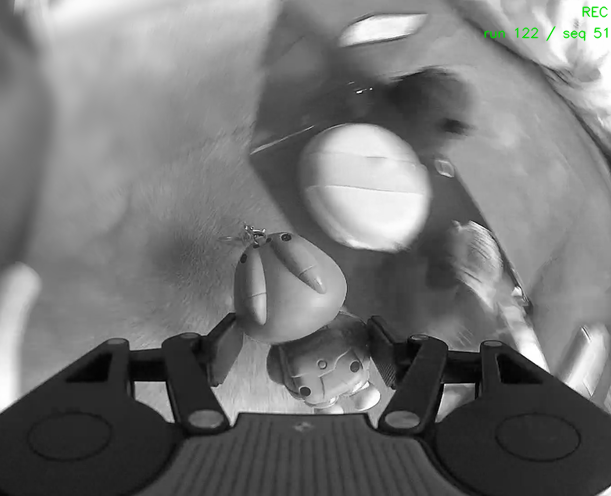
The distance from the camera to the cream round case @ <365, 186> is 0.206 m.
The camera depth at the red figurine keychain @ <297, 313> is 0.109 m.
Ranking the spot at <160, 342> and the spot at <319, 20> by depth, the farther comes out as the spot at <319, 20>.
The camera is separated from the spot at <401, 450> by 0.050 m.
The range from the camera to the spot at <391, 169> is 0.214 m.
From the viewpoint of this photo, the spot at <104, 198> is 0.197 m away.
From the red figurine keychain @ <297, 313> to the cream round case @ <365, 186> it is 0.121 m.
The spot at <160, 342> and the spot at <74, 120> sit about 0.176 m from each other.
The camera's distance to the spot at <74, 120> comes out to 0.196 m.
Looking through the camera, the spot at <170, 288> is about 0.199 m away.
